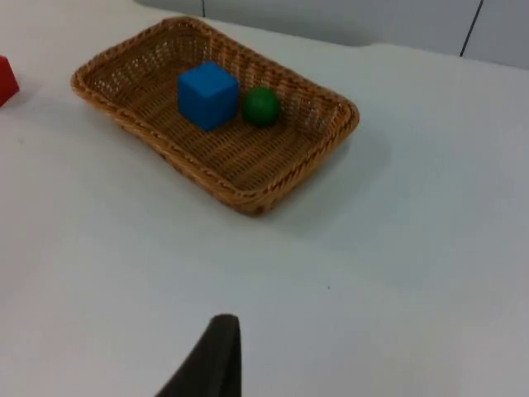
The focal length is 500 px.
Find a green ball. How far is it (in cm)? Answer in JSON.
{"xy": [261, 107], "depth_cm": 57.4}
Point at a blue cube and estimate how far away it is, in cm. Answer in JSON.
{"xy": [208, 91], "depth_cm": 55.2}
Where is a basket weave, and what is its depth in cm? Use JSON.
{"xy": [249, 165], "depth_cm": 55.6}
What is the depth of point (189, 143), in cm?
57.5
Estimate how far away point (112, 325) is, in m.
0.434
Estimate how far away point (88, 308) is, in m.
0.444
